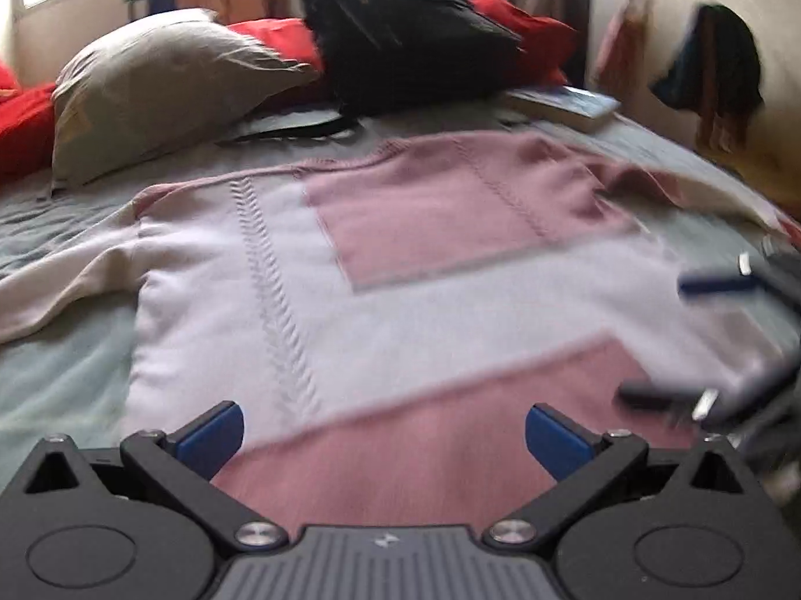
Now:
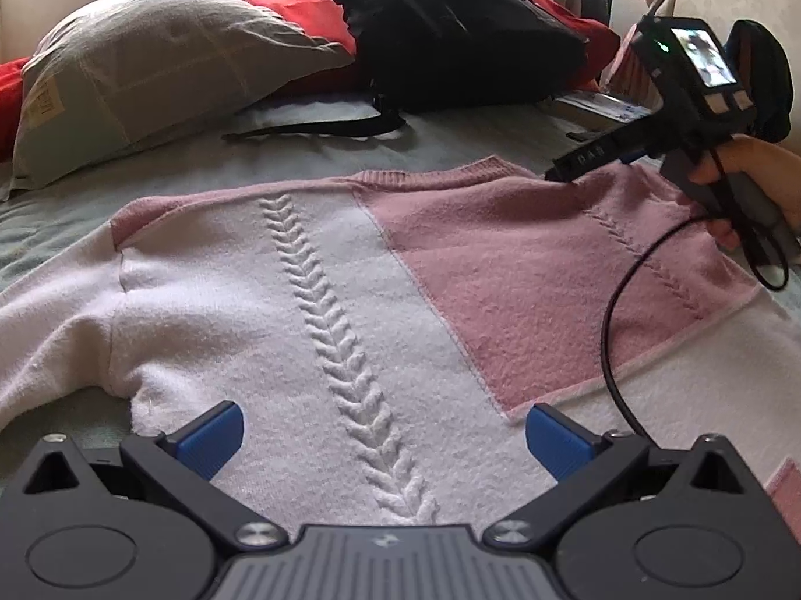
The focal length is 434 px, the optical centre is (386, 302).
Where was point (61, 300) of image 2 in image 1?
[100, 246]
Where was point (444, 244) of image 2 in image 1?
[348, 200]
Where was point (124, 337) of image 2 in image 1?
[140, 257]
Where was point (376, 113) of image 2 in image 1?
[337, 117]
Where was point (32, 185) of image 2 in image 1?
[71, 185]
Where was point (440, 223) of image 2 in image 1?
[349, 188]
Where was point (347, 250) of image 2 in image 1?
[281, 208]
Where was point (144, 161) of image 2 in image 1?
[156, 164]
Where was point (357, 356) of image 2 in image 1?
[271, 260]
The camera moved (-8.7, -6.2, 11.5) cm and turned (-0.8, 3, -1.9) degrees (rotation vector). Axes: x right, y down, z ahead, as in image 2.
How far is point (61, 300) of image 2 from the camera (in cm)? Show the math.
In image 1: (100, 246)
Lens distortion: too large to triangulate
Estimated depth ≈ 19.5 cm
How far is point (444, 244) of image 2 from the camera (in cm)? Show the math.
In image 1: (348, 200)
Lens distortion: small
Without the rotation = (348, 200) rotated by (0.8, -3, 1.9) degrees = (328, 191)
Disparity in x = 328 - 444 = -116 px
Pixels from centre = 328 - 386 = -58 px
Depth = (focal length · move right - pixels from centre · move ahead) / disparity = (434 · (-8.7) - (-58) · 11.5) / (-116) = (-3775.8 - (-667)) / (-116) = -3108.8 / (-116) = 26.8 cm
